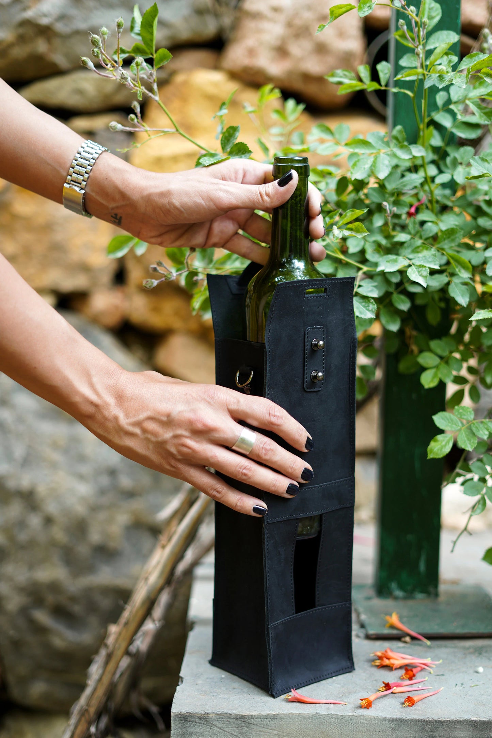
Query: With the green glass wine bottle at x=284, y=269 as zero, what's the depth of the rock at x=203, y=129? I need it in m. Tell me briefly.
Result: The rock at x=203, y=129 is 0.42 m farther back.
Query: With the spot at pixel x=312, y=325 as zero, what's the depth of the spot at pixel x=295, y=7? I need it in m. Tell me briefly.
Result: The spot at pixel x=295, y=7 is 0.40 m farther back.
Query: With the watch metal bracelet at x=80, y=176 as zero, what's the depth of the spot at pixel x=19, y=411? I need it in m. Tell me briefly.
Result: The spot at pixel x=19, y=411 is 0.37 m farther back.
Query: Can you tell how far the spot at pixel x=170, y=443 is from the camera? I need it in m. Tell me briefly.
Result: The camera is 0.68 m from the spot at pixel x=170, y=443.
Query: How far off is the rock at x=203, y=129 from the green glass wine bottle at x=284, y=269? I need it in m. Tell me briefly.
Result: About 0.48 m.
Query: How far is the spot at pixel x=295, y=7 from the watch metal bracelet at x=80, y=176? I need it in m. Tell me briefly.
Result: About 0.46 m, straight-line.
